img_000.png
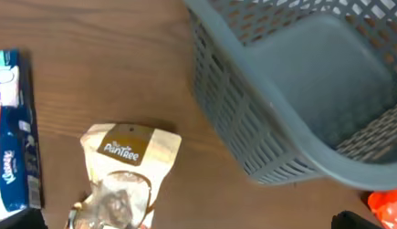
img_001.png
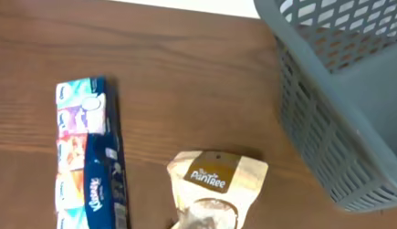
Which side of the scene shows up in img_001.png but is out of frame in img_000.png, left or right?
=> left
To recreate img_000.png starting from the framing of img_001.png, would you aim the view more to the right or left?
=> right
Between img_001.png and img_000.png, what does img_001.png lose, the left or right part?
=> right
